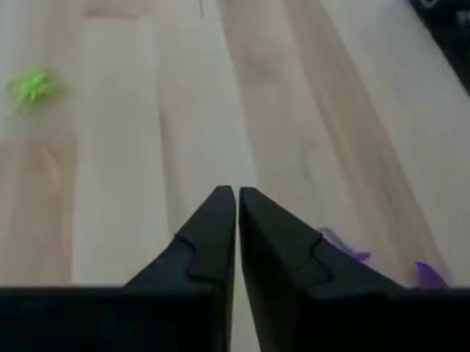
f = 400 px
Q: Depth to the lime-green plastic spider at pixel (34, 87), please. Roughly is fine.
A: 22 centimeters
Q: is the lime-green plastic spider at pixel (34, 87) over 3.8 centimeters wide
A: no
